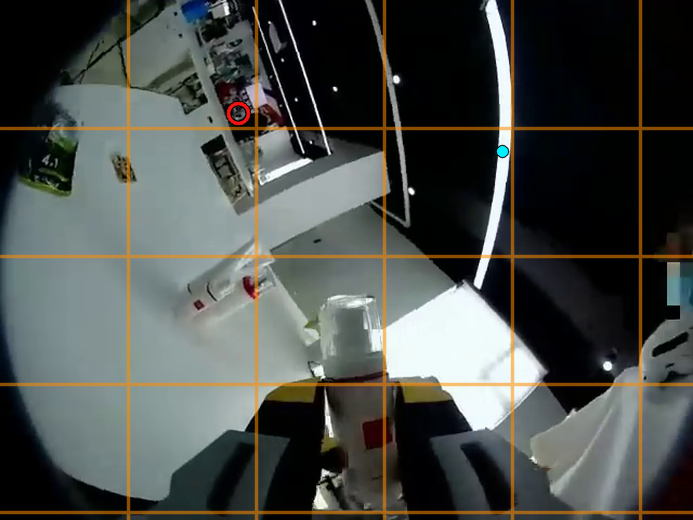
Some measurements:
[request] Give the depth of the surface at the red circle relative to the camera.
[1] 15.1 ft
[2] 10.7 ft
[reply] 2
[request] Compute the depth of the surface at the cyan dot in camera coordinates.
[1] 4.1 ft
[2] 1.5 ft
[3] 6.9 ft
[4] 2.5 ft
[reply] 1
